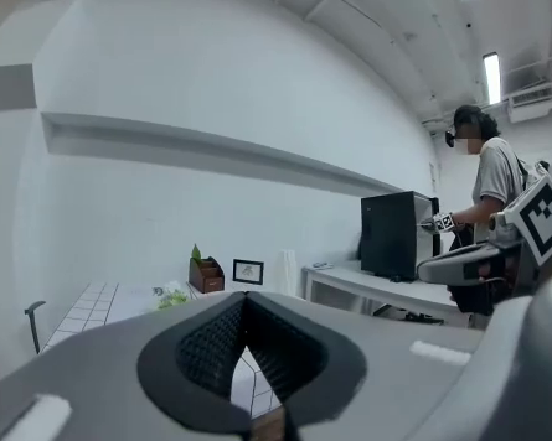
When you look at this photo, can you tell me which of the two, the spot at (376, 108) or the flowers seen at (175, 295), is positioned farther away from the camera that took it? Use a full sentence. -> Between the spot at (376, 108) and the flowers seen at (175, 295), the greater distance from the camera belongs to the spot at (376, 108).
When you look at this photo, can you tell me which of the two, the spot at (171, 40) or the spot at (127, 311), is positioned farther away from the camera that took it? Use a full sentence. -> Between the spot at (171, 40) and the spot at (127, 311), the greater distance from the camera belongs to the spot at (171, 40).
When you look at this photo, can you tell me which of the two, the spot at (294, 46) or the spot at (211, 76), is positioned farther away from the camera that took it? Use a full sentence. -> Between the spot at (294, 46) and the spot at (211, 76), the greater distance from the camera belongs to the spot at (294, 46).
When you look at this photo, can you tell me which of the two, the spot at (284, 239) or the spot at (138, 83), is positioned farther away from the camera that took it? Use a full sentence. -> Between the spot at (284, 239) and the spot at (138, 83), the greater distance from the camera belongs to the spot at (284, 239).
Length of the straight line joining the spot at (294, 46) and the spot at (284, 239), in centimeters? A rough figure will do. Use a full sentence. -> The straight-line distance between the spot at (294, 46) and the spot at (284, 239) is 155 cm.
